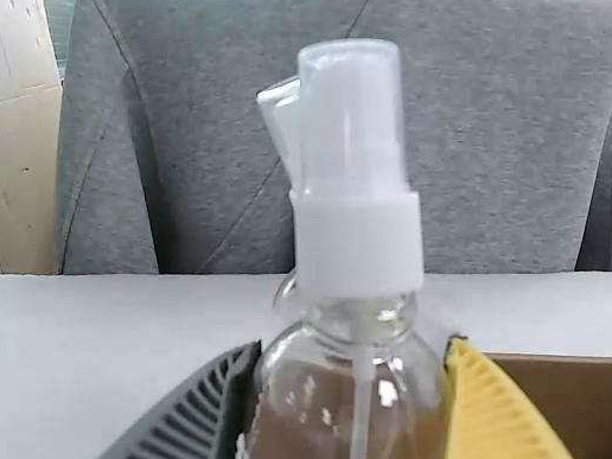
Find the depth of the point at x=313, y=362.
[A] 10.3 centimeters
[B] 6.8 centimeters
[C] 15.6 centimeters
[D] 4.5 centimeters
A
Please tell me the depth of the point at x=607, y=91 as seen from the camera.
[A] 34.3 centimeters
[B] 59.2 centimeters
A
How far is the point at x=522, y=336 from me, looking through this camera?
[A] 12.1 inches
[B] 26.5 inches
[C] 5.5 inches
A
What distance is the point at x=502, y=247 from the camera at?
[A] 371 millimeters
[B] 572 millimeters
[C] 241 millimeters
A
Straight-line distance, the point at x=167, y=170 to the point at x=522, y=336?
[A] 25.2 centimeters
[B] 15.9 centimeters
A
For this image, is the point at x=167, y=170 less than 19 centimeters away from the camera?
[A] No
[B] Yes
A
